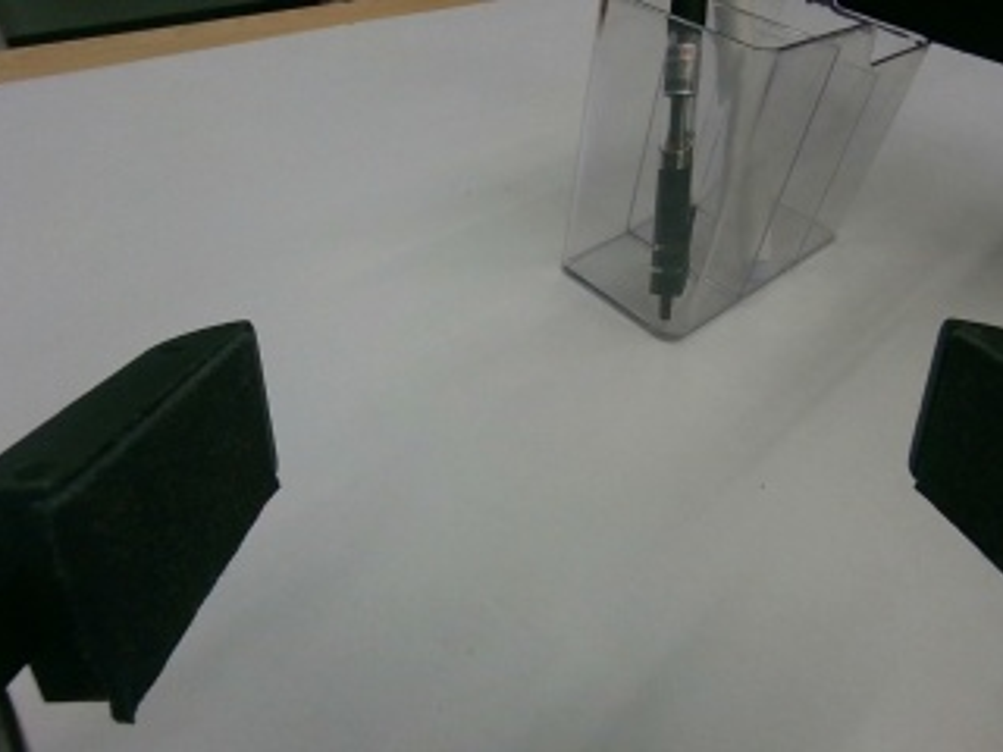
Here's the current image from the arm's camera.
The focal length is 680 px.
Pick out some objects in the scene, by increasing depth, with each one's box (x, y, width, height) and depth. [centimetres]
- clear plastic pen holder: [564, 0, 364, 338]; 19.8 cm
- black pen: [649, 0, 59, 320]; 21.7 cm

